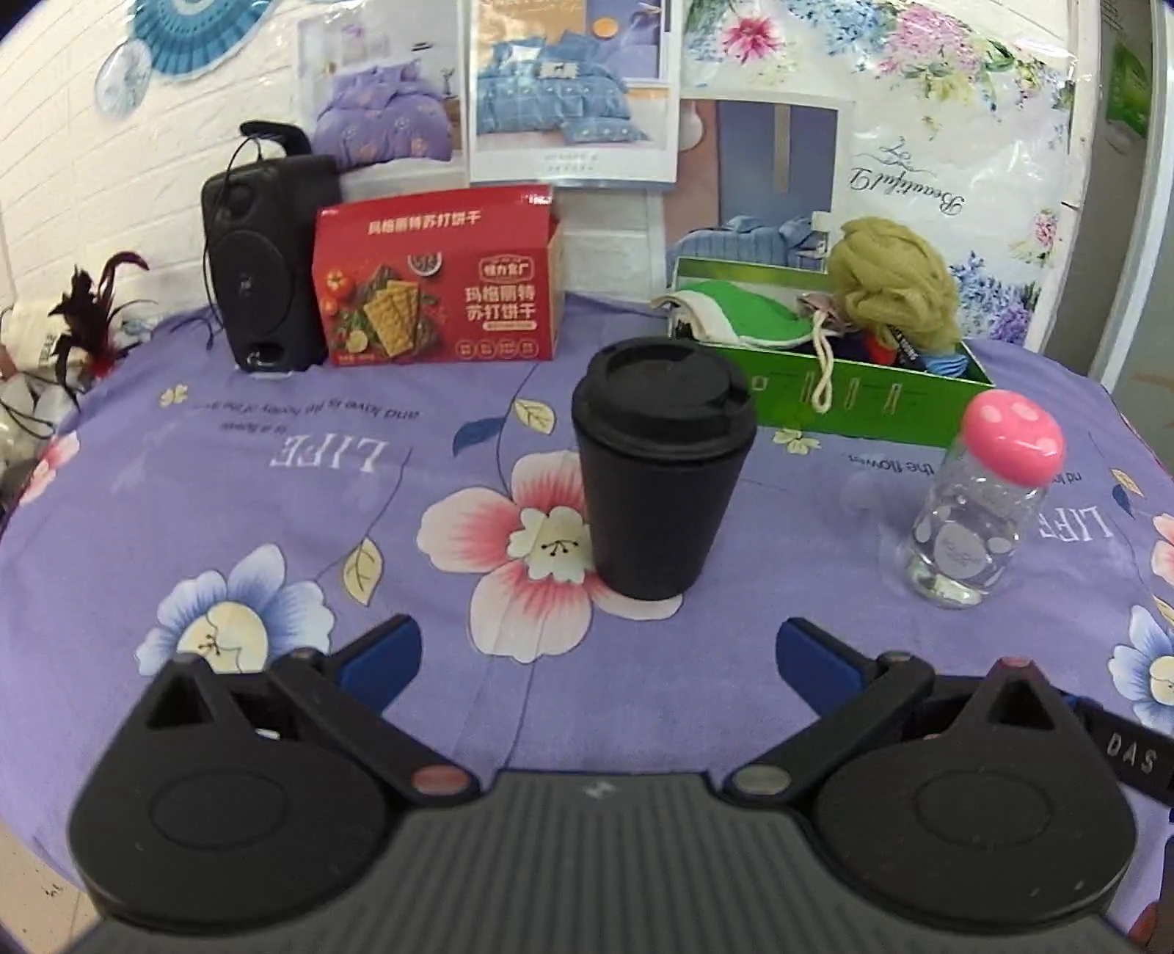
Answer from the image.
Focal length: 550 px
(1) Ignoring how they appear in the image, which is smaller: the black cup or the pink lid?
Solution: The pink lid.
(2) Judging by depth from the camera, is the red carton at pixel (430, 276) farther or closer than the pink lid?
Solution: Farther.
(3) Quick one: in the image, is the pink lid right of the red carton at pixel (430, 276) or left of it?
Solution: Right.
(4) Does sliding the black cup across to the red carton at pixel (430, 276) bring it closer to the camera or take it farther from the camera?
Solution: Farther.
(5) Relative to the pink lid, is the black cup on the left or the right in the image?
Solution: Left.
